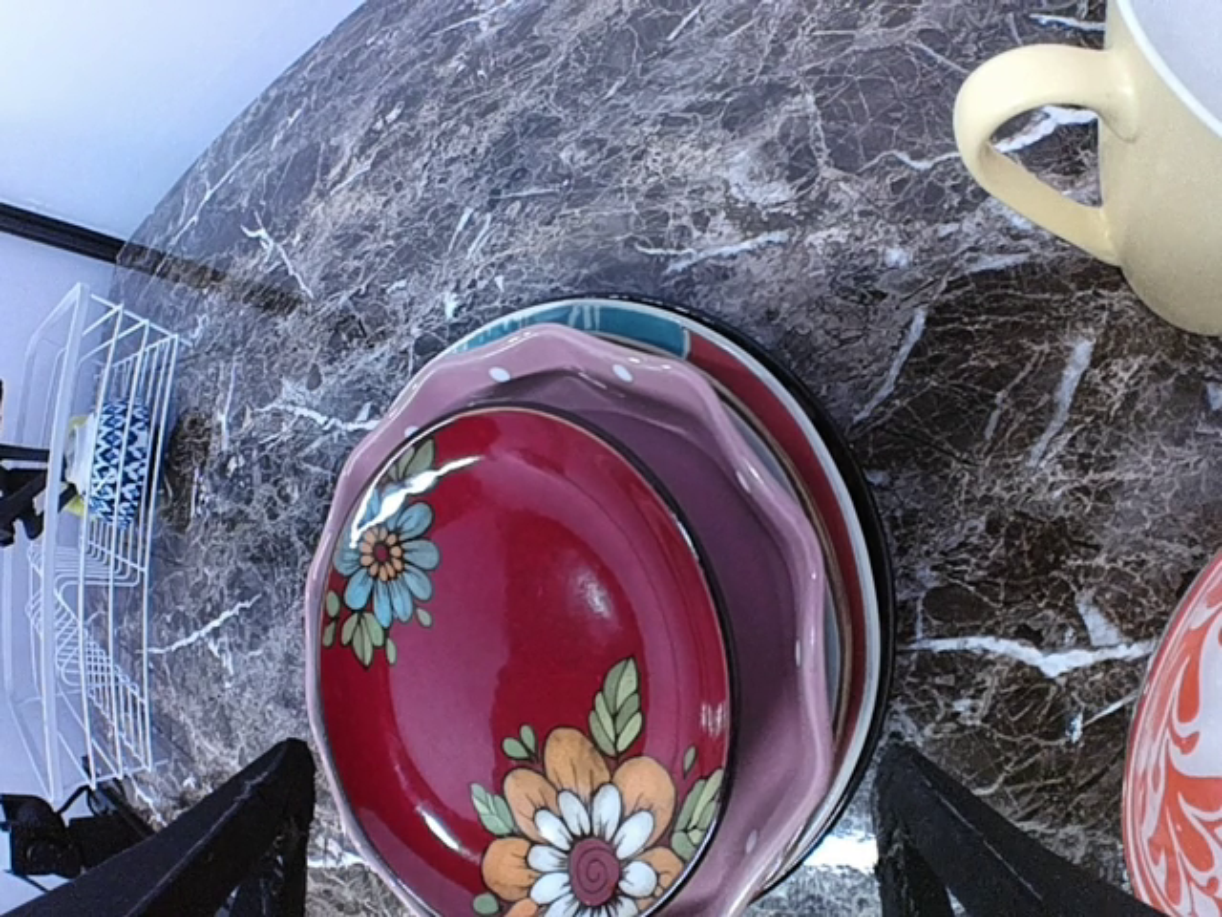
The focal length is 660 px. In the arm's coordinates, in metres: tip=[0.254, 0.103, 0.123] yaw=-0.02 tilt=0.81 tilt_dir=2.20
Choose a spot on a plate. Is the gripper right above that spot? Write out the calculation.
Plate: at (520, 673)
Spot straight below the gripper: (708, 731)
Gap right in the image: about -0.063 m
Gap up in the image: about 0.006 m
Image right, in the arm's axes = (cos(yaw), sin(yaw)) = (cos(-0.02), sin(-0.02)) = (1.000, -0.020)
Image up, in the arm's axes = (-sin(yaw), cos(yaw)) = (0.020, 1.000)
Move = gap right * image right + gap up * image up = -0.063 * (1.000, -0.020) + 0.006 * (0.020, 1.000) = (-0.063, 0.007) m
New position = tip + move = (0.254, 0.103) + (-0.063, 0.007) = (0.191, 0.110) m
Length of the move = sqrt((-0.063)^2 + 0.007^2) = 0.063 m
Lined up (within 0.02 m)? 0.063 >= 0.02, so no
